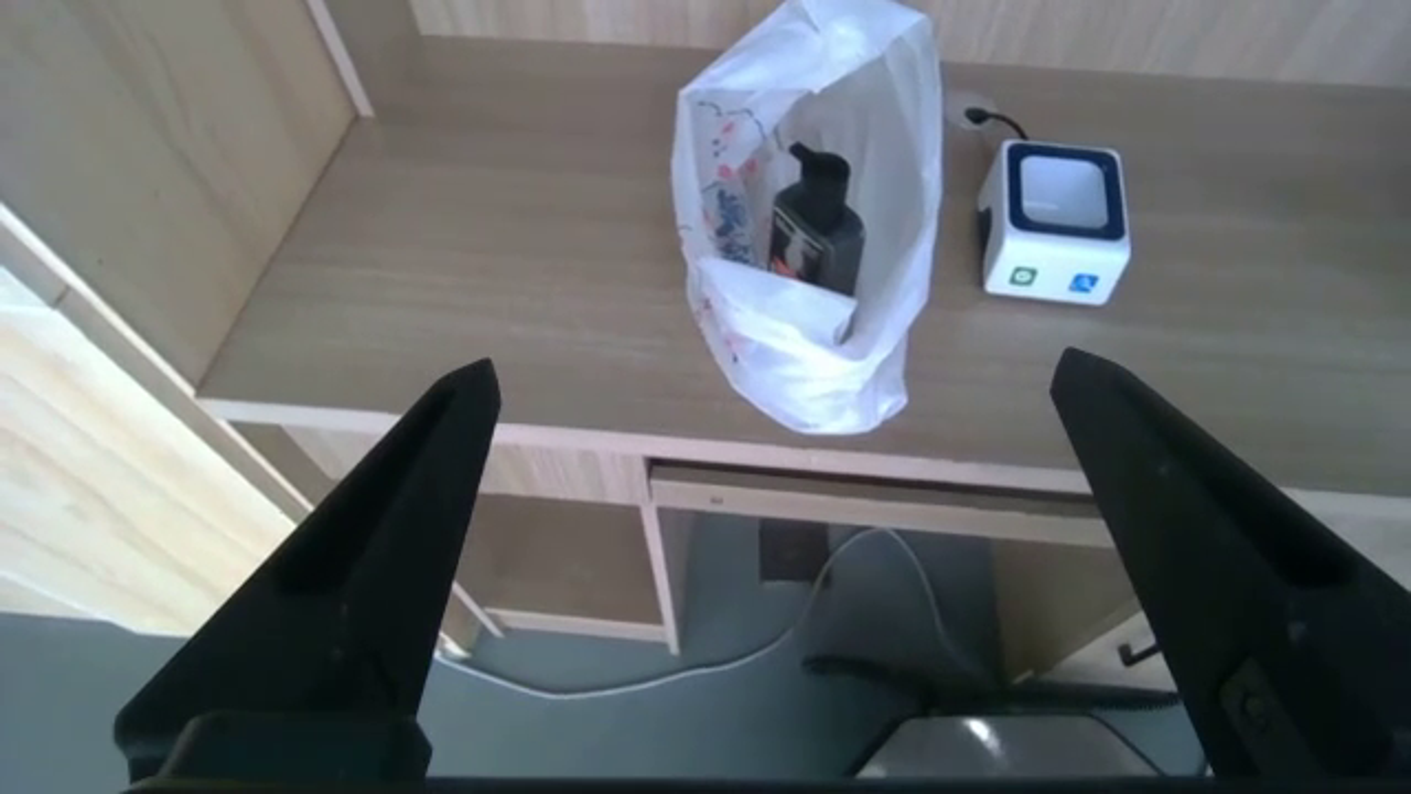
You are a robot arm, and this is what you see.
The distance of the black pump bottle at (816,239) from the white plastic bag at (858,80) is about 22.6 centimeters.
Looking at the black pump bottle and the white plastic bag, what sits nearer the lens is the black pump bottle.
